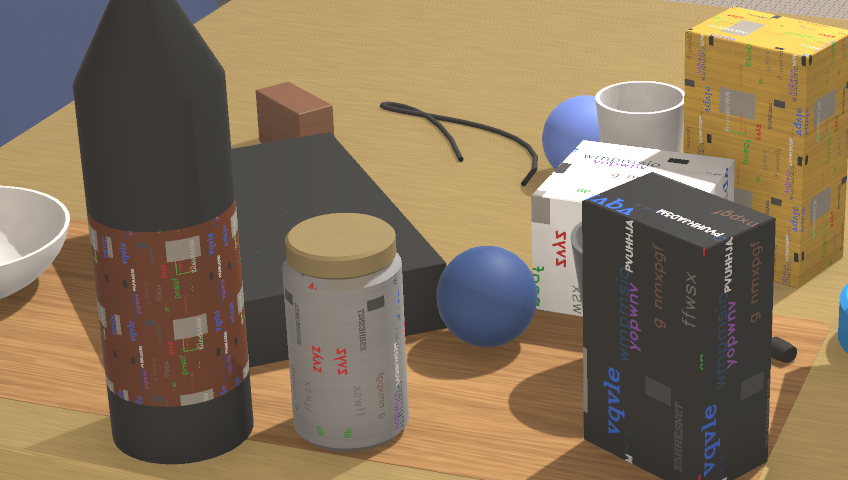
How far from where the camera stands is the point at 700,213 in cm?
122.8

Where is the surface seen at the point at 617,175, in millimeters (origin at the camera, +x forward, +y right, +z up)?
(1468, 131, 44)

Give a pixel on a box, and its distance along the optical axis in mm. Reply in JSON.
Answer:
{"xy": [677, 329], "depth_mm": 1223}

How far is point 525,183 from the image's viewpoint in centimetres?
167.7

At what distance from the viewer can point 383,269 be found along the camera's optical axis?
127.8 centimetres

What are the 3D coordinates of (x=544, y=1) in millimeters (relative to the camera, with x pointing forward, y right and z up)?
(2070, 115, 228)

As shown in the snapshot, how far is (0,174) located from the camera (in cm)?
173.4

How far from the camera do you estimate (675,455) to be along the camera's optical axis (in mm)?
1258

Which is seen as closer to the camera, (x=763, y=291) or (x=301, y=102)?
(x=763, y=291)

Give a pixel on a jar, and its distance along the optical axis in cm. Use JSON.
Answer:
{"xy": [345, 331], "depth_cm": 127.5}

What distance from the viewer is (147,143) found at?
4.012ft

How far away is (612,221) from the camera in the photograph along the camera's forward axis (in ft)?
4.06

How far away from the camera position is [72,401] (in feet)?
4.55

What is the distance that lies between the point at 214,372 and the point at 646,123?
40.4 cm

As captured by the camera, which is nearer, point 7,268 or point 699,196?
point 699,196

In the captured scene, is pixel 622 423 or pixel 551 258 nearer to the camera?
pixel 622 423

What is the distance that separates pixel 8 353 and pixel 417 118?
484 mm

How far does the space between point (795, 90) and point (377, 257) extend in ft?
1.12

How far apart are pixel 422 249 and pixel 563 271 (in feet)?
0.32
